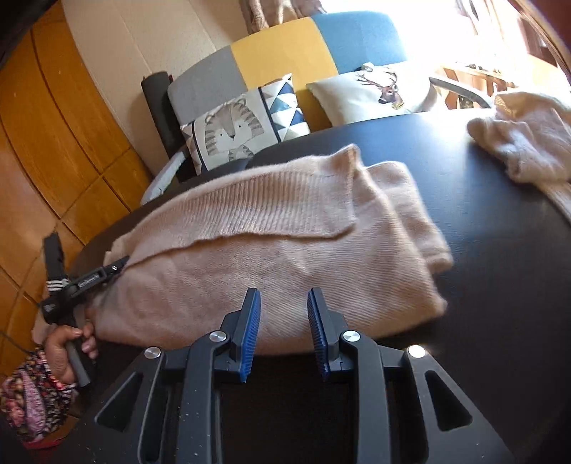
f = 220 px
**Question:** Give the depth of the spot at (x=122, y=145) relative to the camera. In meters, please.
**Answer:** About 1.074 meters from the camera.

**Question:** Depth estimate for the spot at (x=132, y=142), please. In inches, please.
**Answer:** It's roughly 45.0 inches from the lens.

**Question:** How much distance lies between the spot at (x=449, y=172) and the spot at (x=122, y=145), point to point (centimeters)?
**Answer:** My estimate is 161.8 centimeters.

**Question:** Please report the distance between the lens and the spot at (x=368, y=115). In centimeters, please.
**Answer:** About 61.9 centimeters from the camera.

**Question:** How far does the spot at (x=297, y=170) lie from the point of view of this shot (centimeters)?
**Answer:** The depth is 22.4 centimeters.

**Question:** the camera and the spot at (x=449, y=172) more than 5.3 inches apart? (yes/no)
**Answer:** yes

